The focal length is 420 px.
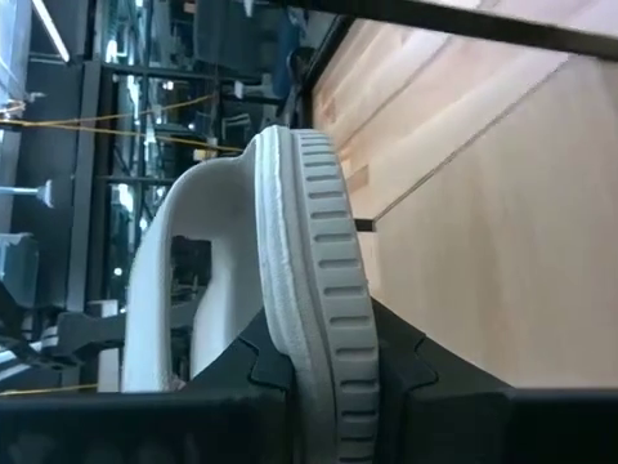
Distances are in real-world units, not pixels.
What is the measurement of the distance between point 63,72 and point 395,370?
17.691 ft

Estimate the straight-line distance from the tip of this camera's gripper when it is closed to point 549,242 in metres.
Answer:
0.113

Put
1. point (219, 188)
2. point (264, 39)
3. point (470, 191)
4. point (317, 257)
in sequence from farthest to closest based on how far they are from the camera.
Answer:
1. point (264, 39)
2. point (470, 191)
3. point (219, 188)
4. point (317, 257)

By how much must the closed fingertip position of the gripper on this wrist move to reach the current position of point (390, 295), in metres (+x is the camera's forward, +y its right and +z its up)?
(0.197, 0.054, -0.028)

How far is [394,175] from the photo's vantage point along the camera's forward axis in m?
0.402

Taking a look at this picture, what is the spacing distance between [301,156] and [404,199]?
7.98 inches

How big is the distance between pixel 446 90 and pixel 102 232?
486.2cm

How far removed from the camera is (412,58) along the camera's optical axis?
1.229ft

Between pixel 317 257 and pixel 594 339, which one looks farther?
pixel 594 339

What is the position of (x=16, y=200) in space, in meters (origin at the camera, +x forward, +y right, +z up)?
(4.156, -3.042, 0.328)

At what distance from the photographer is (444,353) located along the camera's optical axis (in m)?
0.069

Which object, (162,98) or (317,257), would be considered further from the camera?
(162,98)

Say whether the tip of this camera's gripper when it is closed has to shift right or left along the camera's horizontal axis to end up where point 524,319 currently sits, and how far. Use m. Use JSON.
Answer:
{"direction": "right", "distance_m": 0.088}

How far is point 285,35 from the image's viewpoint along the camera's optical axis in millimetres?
2766

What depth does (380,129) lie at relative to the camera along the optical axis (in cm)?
43.6

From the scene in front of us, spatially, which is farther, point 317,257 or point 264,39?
point 264,39

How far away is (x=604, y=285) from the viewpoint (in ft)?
0.495

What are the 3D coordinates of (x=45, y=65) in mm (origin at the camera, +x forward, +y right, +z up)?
(4324, -2845, 1803)

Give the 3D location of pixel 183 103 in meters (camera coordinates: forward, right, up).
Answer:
(4.497, -1.377, 1.403)

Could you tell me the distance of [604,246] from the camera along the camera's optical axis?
15.1cm

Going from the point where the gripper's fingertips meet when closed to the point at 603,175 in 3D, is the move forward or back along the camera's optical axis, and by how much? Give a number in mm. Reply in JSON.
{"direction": "forward", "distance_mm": 42}

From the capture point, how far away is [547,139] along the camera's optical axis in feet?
0.576

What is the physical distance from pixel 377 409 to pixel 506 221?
6.06 inches

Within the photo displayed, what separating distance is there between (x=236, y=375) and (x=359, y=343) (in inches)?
0.94

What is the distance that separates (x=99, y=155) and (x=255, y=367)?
5066mm

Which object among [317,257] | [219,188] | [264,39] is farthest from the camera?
[264,39]

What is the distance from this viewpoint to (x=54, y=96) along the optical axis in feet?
14.319
